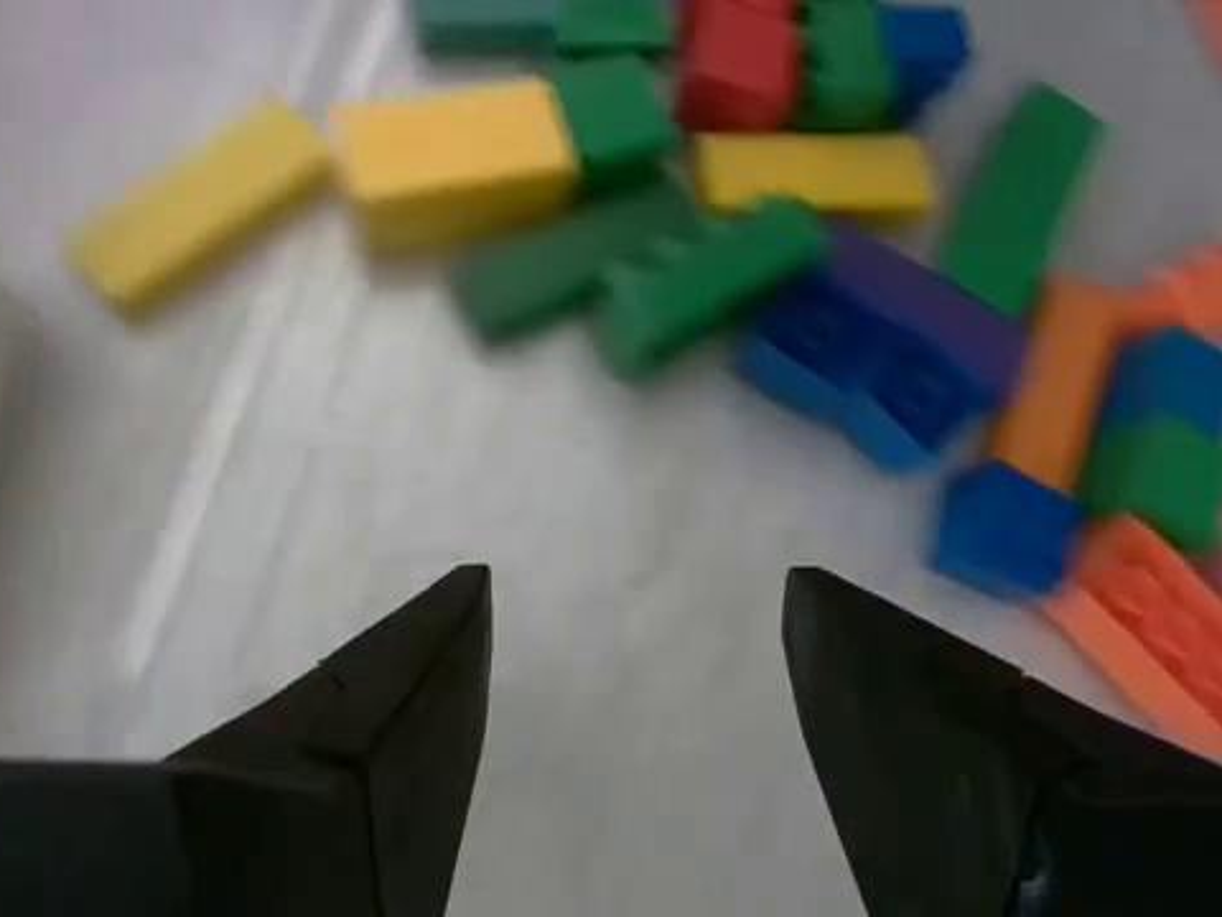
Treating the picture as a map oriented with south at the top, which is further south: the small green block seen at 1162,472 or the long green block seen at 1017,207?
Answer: the long green block
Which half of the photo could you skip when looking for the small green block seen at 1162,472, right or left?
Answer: left
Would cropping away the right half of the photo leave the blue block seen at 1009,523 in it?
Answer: no
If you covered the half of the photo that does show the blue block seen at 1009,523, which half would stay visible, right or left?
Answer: left
